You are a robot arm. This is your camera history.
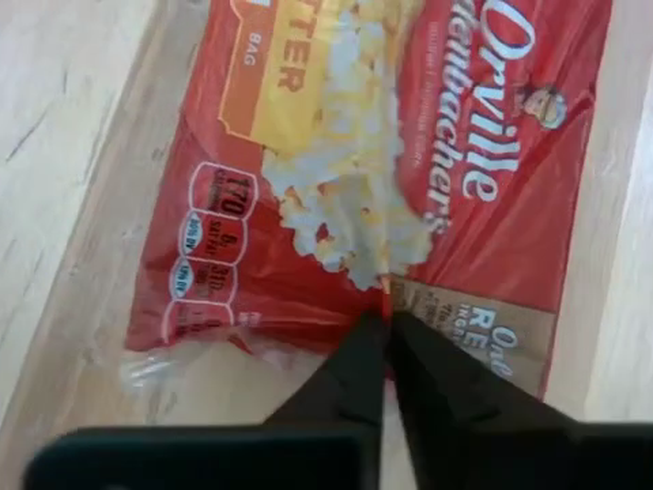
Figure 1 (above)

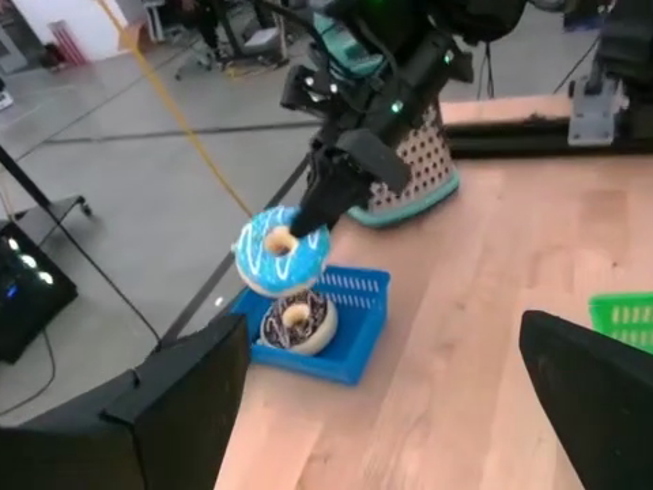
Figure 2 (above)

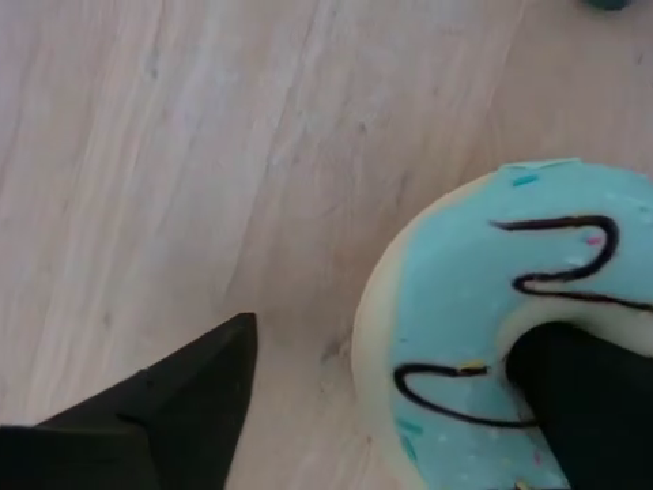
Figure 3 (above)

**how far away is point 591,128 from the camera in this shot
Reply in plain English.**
It's roughly 0.099 meters from the lens.

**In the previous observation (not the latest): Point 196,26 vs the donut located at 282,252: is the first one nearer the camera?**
no

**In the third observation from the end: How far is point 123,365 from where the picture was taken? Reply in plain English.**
Estimated at 0.094 meters.

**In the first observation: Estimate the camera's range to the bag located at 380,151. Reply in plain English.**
It's roughly 0.095 meters from the lens.

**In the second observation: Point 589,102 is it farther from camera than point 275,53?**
no

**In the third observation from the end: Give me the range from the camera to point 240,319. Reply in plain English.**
That's 0.093 meters.

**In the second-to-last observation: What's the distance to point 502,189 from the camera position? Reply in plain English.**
Looks like 0.554 meters.

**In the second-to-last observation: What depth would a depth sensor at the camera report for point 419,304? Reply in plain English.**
0.461 meters.

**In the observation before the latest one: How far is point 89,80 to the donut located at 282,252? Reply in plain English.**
Around 5.876 meters.

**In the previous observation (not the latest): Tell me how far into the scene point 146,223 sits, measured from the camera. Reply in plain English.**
Maybe 2.629 meters.

